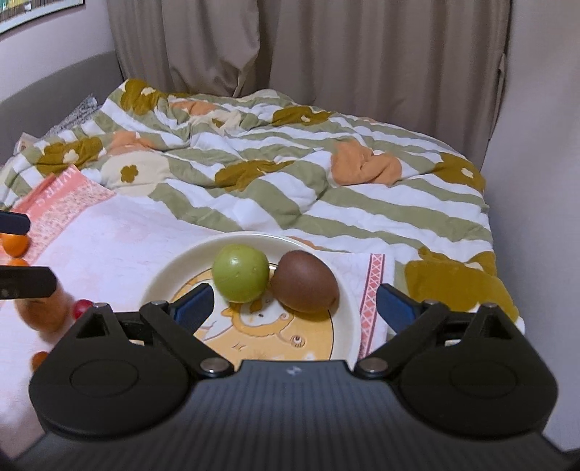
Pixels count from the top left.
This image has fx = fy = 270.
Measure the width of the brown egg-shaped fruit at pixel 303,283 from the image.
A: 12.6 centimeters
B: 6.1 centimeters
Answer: B
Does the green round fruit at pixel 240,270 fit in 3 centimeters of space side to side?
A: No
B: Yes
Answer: A
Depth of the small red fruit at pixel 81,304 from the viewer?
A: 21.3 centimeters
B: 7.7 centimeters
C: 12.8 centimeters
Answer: A
